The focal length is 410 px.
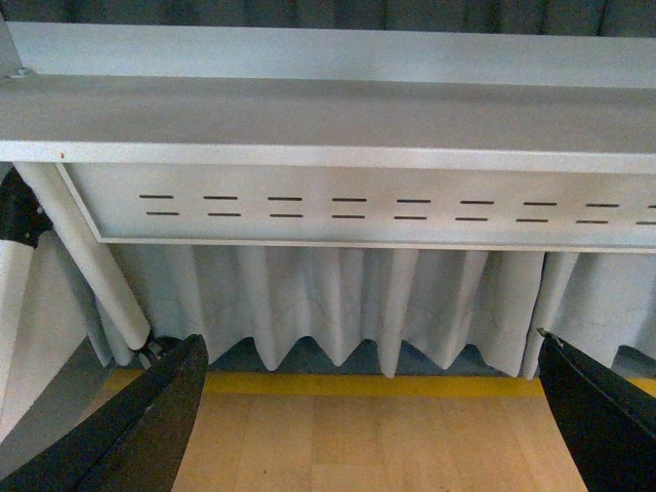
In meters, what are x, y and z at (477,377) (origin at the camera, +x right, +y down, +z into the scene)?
(0.298, 0.251, 0.812)

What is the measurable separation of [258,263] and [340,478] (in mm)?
372

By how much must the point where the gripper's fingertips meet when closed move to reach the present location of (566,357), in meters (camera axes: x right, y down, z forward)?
(0.043, 0.001, -0.014)

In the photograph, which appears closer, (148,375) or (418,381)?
(148,375)

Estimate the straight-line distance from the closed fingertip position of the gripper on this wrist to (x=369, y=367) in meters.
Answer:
0.780

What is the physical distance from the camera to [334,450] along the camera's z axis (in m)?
0.695

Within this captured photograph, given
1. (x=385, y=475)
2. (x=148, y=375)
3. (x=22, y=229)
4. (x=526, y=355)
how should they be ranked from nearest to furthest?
(x=148, y=375) → (x=22, y=229) → (x=385, y=475) → (x=526, y=355)

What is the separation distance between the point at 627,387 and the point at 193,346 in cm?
8.9

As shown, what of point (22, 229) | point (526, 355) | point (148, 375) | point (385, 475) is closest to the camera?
point (148, 375)

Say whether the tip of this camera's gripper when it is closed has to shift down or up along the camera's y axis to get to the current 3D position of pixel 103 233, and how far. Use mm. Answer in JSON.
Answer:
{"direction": "up", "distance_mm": 45}

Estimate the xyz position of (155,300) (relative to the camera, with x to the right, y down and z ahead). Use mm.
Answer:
(-316, 90, 748)

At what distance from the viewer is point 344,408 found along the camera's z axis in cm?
75.8

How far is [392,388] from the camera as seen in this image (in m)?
0.790

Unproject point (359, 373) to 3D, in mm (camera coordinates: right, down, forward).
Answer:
(64, 246, 827)

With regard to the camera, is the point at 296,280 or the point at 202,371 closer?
the point at 202,371

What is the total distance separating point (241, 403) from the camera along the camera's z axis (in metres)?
0.758

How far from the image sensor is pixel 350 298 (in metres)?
0.763

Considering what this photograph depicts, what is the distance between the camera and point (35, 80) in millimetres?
505

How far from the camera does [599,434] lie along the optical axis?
78mm

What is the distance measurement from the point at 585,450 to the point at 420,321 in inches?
29.58

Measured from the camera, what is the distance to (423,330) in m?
0.816

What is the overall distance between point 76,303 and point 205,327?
22.5cm

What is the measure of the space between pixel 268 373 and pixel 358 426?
203 millimetres

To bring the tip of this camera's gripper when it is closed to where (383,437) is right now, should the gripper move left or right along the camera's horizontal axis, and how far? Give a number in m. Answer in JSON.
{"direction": "right", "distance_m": 0.090}

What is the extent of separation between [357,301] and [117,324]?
1.355 ft

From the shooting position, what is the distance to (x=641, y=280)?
2.299 ft
